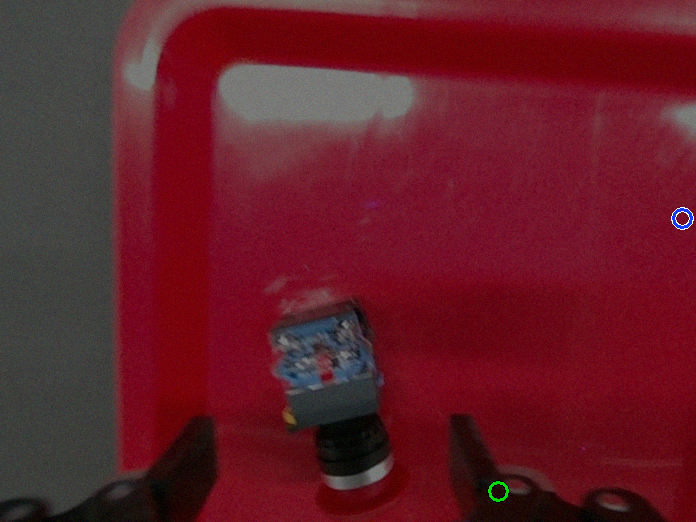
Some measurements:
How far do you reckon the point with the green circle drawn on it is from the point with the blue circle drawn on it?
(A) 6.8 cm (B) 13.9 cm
B
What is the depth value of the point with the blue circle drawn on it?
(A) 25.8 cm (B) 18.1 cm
B
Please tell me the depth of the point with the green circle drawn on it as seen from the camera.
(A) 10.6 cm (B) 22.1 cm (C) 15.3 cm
A
